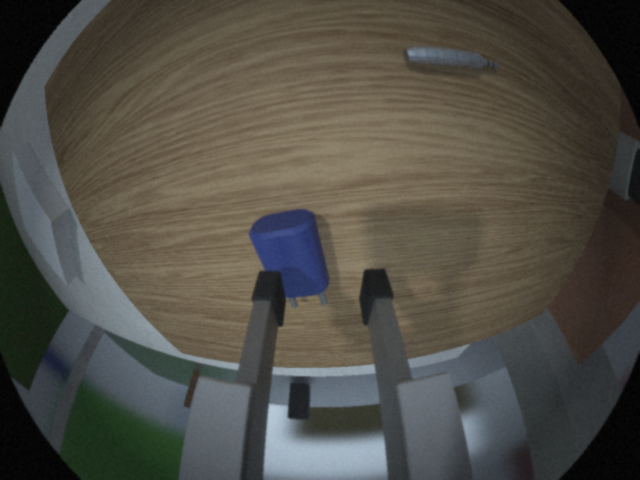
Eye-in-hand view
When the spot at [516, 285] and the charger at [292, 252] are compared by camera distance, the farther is the spot at [516, 285].
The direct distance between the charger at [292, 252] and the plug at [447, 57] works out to 11 cm.
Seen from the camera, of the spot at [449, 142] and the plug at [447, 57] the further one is the spot at [449, 142].
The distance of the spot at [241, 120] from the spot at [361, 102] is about 5 cm.
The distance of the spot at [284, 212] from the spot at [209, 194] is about 4 cm.
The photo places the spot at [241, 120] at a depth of 8 cm.
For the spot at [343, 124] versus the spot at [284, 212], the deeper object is the spot at [284, 212].
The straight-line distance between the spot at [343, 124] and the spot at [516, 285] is 22 cm.
